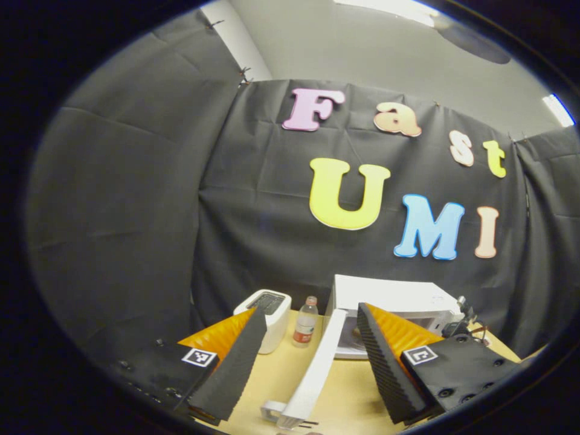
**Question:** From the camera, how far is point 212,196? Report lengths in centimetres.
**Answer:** 83.1

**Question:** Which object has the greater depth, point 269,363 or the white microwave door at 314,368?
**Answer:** point 269,363

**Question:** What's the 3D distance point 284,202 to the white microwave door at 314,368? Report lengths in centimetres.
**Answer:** 69.6

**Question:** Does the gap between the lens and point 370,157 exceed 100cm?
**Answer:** no

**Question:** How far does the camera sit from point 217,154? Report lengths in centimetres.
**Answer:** 85.0

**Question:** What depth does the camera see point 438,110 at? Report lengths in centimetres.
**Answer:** 66.0

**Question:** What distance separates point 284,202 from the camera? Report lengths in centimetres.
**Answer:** 81.5

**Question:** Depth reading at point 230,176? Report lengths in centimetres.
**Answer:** 84.1

